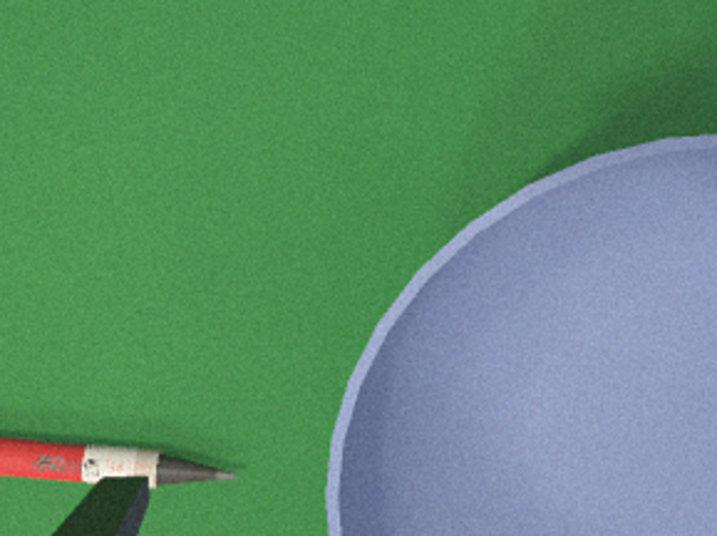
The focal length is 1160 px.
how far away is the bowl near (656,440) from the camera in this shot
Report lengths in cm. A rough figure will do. 32 centimeters.
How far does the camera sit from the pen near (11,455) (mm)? 322 millimeters.
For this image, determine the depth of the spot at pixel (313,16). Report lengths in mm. 296 millimeters.
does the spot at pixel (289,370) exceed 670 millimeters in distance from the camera No.
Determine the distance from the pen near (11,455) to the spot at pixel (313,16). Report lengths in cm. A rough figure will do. 15 centimeters.
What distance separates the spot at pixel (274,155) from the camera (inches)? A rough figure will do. 12 inches.
